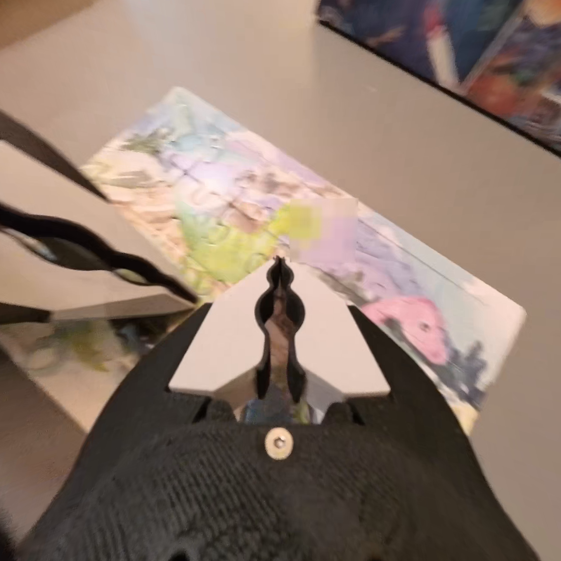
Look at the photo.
how far away is the puzzle at pixel (x=230, y=218) from the camera in this shot
Reply in plain English. Answer: Judging by eye, the puzzle at pixel (x=230, y=218) is 16.5 centimeters from the camera.
Compared with the spot at (x=278, y=430), is the bench at pixel (x=273, y=76) closer to the camera? Return a boolean. Answer: false
Which is closer: the spot at (x=374, y=401), the spot at (x=557, y=493)? Reply in plain English. Answer: The nearer to the camera, of the spot at (x=374, y=401) and the spot at (x=557, y=493), is the spot at (x=374, y=401).
how far the puzzle at pixel (x=230, y=218) from the bench at pixel (x=273, y=76)
Reply in plain English. Answer: The bench at pixel (x=273, y=76) lies at a distance from the puzzle at pixel (x=230, y=218) of about 13.9 centimeters.
Let me know the depth of the spot at (x=325, y=399). Reply in plain English. Answer: Seen from the camera, the spot at (x=325, y=399) lies at a depth of 6.8 centimeters.
Can you tell how far the spot at (x=147, y=189) is from the camera? Reply in plain English. Answer: The z-distance from the camera to the spot at (x=147, y=189) is 16.9 centimeters.
how far is the spot at (x=278, y=430) from the spot at (x=286, y=324) in real life
Reply in plain English. Answer: From the spot at (x=286, y=324) to the spot at (x=278, y=430) it is 9.6 centimeters.
What's the range from the camera to the spot at (x=495, y=483)? Reply in plain English. Answer: In camera coordinates, the spot at (x=495, y=483) has a depth of 12.9 centimeters.
